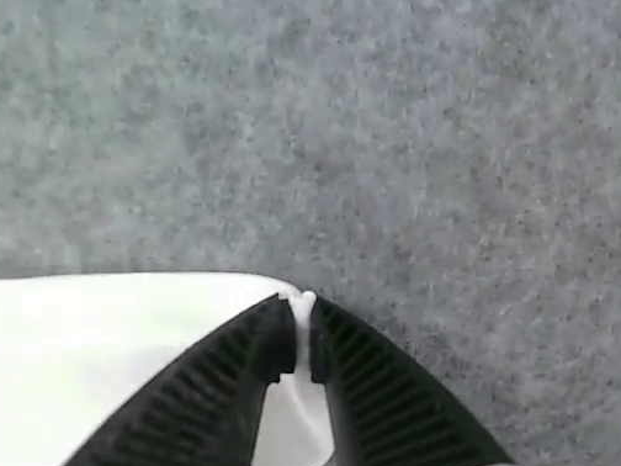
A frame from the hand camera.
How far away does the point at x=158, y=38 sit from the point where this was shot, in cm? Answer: Looks like 12.8 cm.
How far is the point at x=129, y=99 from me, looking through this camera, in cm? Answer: It's 12.8 cm away.
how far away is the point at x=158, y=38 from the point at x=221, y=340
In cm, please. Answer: 6.9 cm or so.
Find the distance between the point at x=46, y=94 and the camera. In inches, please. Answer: Roughly 5.0 in from the viewpoint.
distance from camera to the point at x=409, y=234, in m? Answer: Roughly 0.136 m.
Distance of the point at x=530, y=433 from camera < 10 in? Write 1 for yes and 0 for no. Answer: 1
